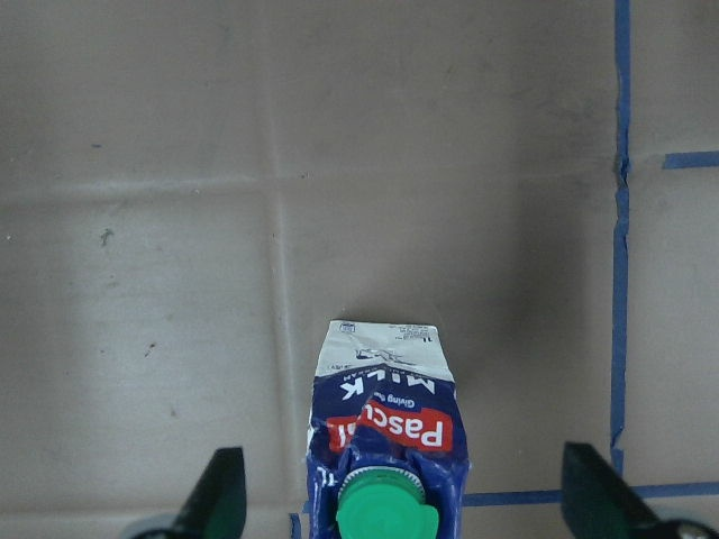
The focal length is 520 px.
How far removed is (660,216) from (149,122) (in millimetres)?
348

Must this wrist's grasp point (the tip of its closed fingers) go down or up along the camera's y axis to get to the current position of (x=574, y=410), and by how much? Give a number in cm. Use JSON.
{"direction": "down", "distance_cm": 4.2}

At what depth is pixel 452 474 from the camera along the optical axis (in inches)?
7.22

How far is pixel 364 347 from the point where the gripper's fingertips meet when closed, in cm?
14.9

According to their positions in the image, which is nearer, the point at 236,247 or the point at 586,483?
the point at 586,483

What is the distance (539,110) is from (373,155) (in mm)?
113

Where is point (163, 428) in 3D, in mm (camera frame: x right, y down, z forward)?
(-145, 115, 381)

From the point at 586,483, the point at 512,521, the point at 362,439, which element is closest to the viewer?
the point at 586,483

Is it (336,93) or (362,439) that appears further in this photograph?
(336,93)

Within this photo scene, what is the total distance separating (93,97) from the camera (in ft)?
1.134

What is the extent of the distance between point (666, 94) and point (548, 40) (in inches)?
3.36

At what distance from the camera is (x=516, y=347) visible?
367 mm

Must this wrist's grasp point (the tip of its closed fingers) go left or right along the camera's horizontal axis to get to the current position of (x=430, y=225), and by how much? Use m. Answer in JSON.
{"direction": "right", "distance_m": 0.035}

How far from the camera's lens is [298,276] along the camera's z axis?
363 millimetres

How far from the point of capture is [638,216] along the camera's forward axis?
35.2 centimetres

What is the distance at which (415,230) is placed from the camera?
35.6cm

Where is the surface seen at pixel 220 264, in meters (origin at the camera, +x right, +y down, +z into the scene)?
(-0.097, -0.005, 0.362)

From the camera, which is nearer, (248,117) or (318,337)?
(248,117)

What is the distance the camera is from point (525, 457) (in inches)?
14.94

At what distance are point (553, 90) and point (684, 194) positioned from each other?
0.114 m

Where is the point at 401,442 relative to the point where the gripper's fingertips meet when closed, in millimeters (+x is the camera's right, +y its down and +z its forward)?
(3, 7, 37)

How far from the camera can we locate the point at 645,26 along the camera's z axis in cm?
33.3

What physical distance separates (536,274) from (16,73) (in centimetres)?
37.5

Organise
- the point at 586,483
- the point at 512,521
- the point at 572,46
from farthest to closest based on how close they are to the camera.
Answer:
the point at 512,521 → the point at 572,46 → the point at 586,483

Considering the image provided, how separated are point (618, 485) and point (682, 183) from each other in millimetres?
297

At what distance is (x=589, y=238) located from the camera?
35.5 cm

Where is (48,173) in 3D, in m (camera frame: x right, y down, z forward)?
(-0.213, -0.067, 0.354)
